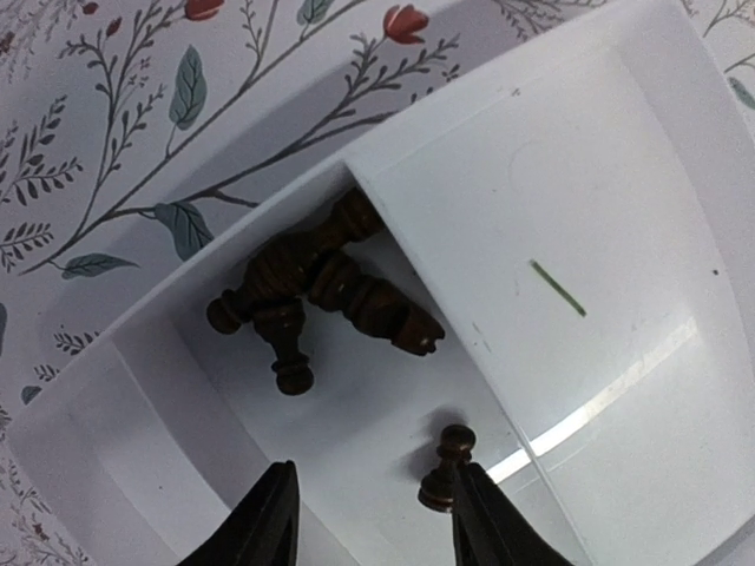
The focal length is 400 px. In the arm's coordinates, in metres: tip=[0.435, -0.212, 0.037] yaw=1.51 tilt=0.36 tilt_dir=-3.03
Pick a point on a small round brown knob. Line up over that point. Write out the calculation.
Small round brown knob: pixel (457, 436)
Going straight down, the gripper lands at: (381, 430)
Error right in the picture ≈ 0.023 m
Error up in the picture ≈ 0.000 m
Picture right, in the arm's axes = (cos(yaw), sin(yaw)) = (cos(1.51), sin(1.51)) = (0.061, 0.998)
Picture up, in the arm's axes = (-sin(yaw), cos(yaw)) = (-0.998, 0.061)
Move = error right · picture right + error up · picture up = 0.023 · (0.061, 0.998) + 0.000 · (-0.998, 0.061) = (0.001, 0.023) m
Goal = tip + move = (0.435, -0.212) + (0.001, 0.023) = (0.436, -0.189) m
Length of the move = √(0.001² + 0.023²) = 0.023 m
Lined up to begin with (within 0.02 m)? 0.023 ≥ 0.02, so no
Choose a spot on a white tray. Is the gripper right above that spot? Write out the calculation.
White tray: pixel (591, 153)
Going straight down, the gripper lands at: (381, 430)
Error right in the picture ≈ 0.066 m
Error up in the picture ≈ 0.088 m
Picture right, in the arm's axes = (cos(yaw), sin(yaw)) = (cos(1.51), sin(1.51)) = (0.061, 0.998)
Picture up, in the arm's axes = (-sin(yaw), cos(yaw)) = (-0.998, 0.061)
Move = error right · picture right + error up · picture up = 0.066 · (0.061, 0.998) + 0.088 · (-0.998, 0.061) = (-0.084, 0.071) m
Goal = tip + move = (0.435, -0.212) + (-0.084, 0.071) = (0.351, -0.141) m
Length of the move = √((-0.084)² + 0.071²) = 0.110 m
Lined up (within 0.02 m)? 0.110 ≥ 0.02, so no
